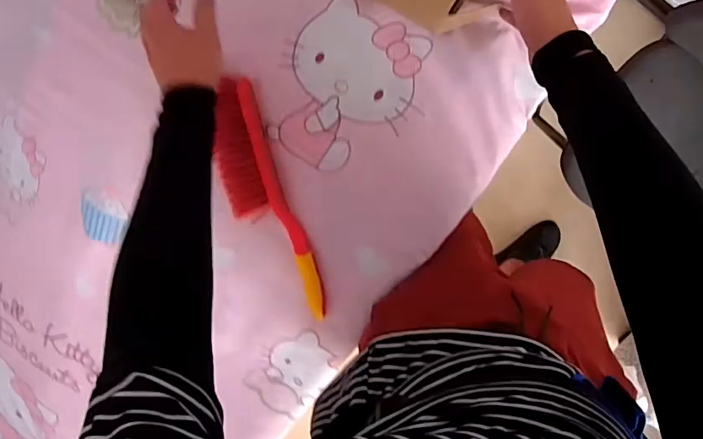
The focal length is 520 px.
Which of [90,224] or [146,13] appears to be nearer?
[146,13]

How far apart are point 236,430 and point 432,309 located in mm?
500

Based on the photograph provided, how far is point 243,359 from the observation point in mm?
813

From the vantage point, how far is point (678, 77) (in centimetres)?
78.0

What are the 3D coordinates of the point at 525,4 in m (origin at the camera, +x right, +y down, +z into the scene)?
(0.148, -0.181, 0.396)

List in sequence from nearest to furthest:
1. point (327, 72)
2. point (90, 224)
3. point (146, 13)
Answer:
point (146, 13) < point (327, 72) < point (90, 224)

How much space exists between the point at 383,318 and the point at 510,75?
0.330 metres

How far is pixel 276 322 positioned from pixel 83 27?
1.703 feet

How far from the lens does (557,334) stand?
22.91 inches

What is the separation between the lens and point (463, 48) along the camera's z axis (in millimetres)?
577

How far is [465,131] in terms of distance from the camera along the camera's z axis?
61.2 centimetres

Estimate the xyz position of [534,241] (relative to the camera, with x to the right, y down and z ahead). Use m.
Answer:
(0.473, 0.065, 1.298)

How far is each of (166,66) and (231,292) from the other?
39.6 centimetres

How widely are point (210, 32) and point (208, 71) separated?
0.127ft

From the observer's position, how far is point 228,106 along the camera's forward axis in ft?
2.060

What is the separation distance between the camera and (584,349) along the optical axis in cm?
57.4

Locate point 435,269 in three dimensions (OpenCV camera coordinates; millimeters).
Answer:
(107, 65, 659)

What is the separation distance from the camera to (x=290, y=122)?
654 mm

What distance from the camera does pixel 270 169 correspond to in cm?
67.5

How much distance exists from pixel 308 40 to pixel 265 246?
0.296 meters

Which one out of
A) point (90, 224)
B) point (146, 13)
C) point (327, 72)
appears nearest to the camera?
point (146, 13)
